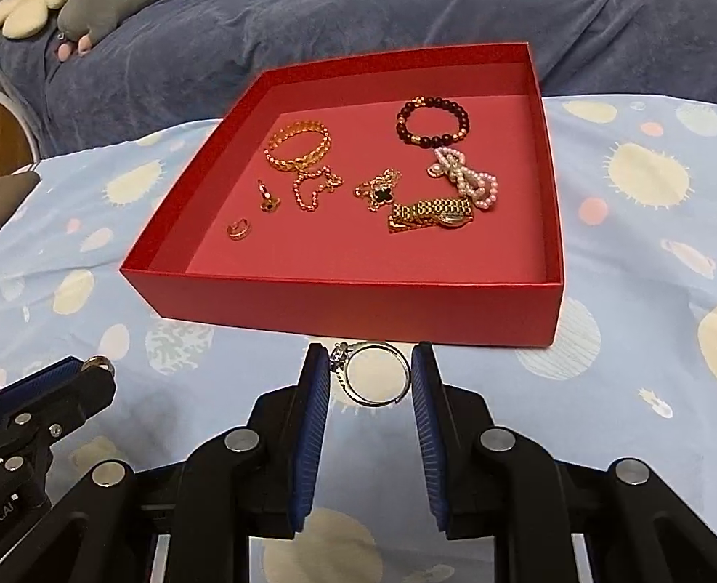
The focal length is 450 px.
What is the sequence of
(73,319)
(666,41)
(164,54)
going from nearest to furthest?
1. (73,319)
2. (666,41)
3. (164,54)

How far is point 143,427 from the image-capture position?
0.744ft

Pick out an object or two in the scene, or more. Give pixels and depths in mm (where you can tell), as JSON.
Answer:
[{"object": "gold watch", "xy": [430, 212], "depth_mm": 261}, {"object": "silver ring", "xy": [379, 374]}, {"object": "red box", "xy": [338, 301], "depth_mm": 205}]

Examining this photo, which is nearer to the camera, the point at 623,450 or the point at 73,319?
the point at 623,450

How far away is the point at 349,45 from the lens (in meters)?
0.71

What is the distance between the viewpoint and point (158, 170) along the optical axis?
39.3cm

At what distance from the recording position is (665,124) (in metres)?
0.28

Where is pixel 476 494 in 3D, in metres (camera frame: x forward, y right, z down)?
(0.072, 0.020, 0.036)

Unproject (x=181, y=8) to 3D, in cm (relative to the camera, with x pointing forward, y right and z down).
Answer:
(85.0, -43.3, -66.0)

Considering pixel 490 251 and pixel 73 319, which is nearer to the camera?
pixel 490 251

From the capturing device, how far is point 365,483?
18.7cm

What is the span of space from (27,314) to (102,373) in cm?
23.1

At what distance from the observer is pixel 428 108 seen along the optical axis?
1.134 feet

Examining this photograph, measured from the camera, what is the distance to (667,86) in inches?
22.90

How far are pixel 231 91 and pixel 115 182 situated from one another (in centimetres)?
52.8

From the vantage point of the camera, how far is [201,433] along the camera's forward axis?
219mm

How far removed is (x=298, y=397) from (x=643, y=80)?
2.634 feet

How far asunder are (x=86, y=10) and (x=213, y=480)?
1.29m
